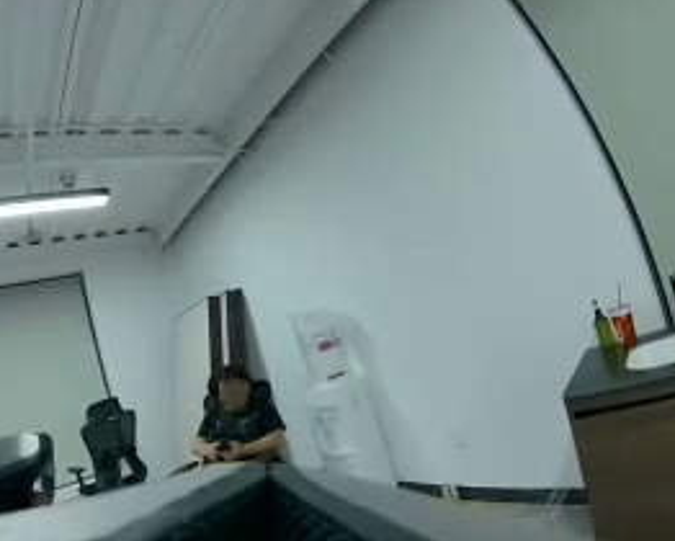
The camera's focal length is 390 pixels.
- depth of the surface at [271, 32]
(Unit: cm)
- The depth is 203.8 cm.
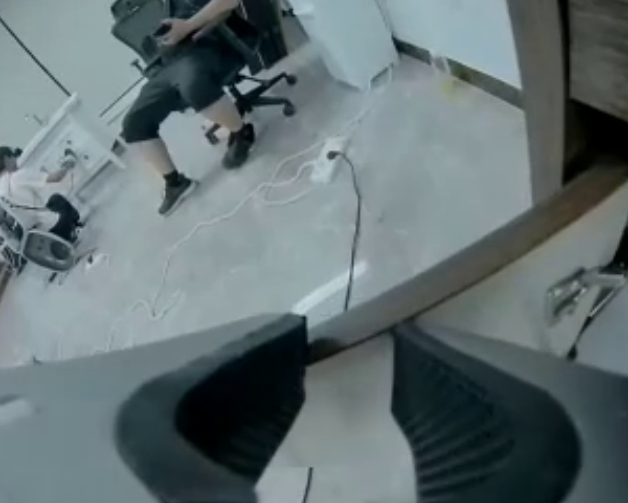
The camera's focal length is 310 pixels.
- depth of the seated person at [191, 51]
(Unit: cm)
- The depth is 119.2 cm.
